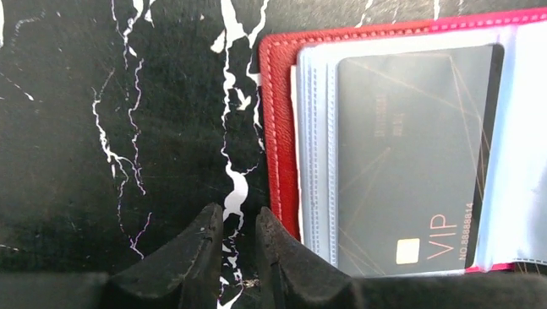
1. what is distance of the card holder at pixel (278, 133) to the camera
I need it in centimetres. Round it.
14cm.
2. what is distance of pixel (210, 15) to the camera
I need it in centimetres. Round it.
13cm.
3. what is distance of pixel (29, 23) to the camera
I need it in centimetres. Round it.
13cm.
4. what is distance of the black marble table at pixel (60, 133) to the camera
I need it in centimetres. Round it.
14cm.
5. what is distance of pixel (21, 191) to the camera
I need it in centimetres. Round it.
15cm.
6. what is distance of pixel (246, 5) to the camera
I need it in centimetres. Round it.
13cm.
